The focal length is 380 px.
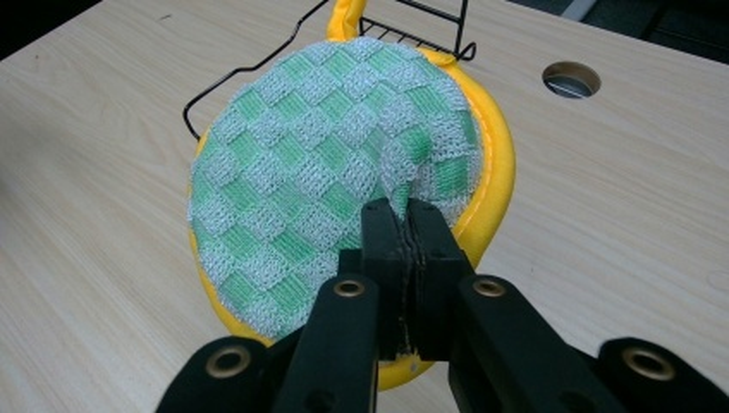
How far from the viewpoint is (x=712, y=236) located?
252mm

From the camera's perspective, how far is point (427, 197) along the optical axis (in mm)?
114

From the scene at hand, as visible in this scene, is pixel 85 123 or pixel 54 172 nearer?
pixel 54 172

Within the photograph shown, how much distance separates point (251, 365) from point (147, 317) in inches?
9.84

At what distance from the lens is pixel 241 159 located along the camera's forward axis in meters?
0.13

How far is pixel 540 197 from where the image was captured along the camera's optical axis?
0.28m

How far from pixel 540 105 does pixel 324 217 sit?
28.6 centimetres

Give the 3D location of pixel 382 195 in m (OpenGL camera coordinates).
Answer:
(0.005, 0.003, -0.108)

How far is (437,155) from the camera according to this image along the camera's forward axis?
0.11 metres

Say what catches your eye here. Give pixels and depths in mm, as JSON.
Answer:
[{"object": "rack", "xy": [413, 26], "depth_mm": 400}, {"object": "pot holder", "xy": [334, 181], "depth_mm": 114}]

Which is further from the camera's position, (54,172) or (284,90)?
(54,172)

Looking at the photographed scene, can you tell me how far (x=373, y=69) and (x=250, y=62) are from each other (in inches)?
12.30

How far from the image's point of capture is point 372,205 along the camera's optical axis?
0.10m

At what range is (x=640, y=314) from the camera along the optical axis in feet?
0.75

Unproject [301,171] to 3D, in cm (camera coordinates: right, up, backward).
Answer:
(-2.0, 1.1, -11.9)

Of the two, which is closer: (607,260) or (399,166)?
(399,166)

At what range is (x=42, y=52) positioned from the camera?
44.4 centimetres

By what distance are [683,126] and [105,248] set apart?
0.48m
